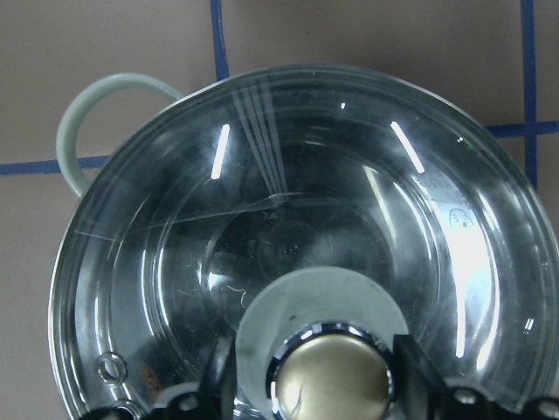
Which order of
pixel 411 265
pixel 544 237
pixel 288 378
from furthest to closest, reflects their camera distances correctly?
pixel 411 265 → pixel 544 237 → pixel 288 378

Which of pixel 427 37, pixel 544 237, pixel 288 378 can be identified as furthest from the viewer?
pixel 427 37

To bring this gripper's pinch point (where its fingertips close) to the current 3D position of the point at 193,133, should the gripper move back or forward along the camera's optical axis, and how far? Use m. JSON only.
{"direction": "forward", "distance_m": 0.034}

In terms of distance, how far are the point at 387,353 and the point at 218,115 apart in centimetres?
12.8

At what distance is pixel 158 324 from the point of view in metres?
0.24

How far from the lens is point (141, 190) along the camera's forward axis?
0.648 ft

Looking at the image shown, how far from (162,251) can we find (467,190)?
17.8 cm

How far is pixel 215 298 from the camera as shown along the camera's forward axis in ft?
0.87

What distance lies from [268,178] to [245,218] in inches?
1.28

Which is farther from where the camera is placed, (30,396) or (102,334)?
(30,396)

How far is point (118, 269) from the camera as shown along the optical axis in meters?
0.21

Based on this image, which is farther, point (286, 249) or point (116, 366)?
point (286, 249)

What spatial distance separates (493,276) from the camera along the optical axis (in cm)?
22.1

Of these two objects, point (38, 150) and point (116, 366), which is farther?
point (38, 150)

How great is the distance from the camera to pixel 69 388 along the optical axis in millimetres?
185

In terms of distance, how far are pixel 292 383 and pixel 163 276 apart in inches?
5.23

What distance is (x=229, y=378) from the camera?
0.410ft

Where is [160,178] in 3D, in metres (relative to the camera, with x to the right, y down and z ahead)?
(-0.062, -0.016, 0.203)

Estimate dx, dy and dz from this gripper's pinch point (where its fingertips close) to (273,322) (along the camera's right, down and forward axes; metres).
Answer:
(-0.016, -0.012, 0.006)

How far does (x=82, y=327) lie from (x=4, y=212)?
0.18m

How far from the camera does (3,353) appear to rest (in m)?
0.33

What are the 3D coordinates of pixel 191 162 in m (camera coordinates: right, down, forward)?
(-0.051, -0.026, 0.223)

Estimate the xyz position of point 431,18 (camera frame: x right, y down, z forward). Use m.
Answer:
(0.113, -0.146, 0.309)

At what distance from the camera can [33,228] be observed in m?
0.32

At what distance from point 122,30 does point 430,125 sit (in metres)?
0.24

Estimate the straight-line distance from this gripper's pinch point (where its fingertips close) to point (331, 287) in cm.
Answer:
2.9

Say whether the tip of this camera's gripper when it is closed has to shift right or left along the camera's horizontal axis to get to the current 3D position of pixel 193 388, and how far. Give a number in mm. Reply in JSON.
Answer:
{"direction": "left", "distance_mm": 38}
